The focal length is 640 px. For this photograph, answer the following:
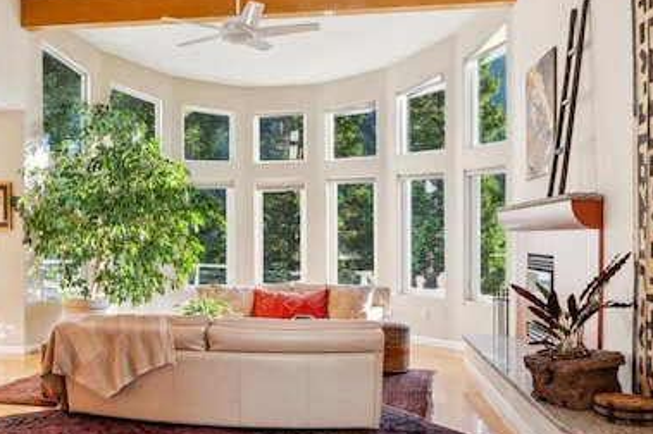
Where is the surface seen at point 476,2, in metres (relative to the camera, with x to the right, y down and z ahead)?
(1.40, -2.03, 6.31)

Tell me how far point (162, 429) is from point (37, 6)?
15.6 feet

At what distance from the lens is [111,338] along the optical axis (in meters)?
4.09

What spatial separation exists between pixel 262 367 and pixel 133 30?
4.80 metres

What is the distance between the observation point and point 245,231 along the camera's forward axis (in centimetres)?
944

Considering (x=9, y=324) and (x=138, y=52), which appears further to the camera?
(x=138, y=52)

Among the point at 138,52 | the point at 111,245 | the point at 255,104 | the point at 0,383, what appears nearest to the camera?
the point at 0,383

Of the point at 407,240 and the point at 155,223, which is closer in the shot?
the point at 155,223

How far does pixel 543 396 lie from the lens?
3.83m

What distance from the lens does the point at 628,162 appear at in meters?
3.85

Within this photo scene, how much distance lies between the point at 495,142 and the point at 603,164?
2969 mm

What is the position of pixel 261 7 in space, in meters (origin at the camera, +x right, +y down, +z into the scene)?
(-0.48, -1.51, 4.62)

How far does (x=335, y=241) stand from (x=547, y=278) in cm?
415

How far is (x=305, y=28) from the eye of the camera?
4.64m

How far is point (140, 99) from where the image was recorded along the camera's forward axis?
8.70 meters

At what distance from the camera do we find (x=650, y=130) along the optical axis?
351cm

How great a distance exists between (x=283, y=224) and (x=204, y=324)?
536cm

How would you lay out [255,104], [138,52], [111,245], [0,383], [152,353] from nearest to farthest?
1. [152,353]
2. [0,383]
3. [111,245]
4. [138,52]
5. [255,104]

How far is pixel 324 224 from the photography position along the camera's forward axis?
9234mm

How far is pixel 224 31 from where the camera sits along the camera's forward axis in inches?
179

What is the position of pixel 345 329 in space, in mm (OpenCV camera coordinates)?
(115, 735, 4168)

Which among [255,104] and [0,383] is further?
[255,104]

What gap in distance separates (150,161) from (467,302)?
3.88 metres
